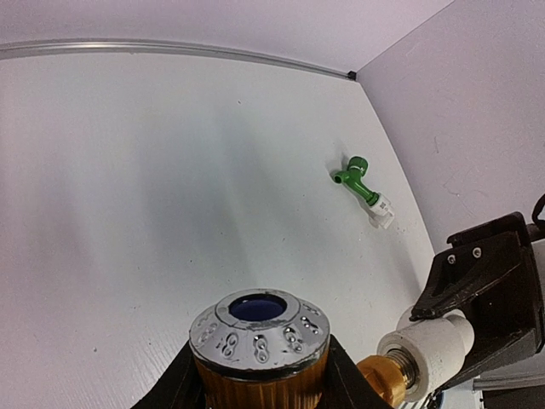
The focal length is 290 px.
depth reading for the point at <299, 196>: 0.454 meters
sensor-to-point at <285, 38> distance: 0.549 meters
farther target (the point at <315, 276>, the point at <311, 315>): the point at <315, 276>
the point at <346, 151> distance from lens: 0.581 meters
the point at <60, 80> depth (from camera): 0.288 meters
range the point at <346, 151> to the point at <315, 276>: 0.286 meters
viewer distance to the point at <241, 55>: 0.523 meters
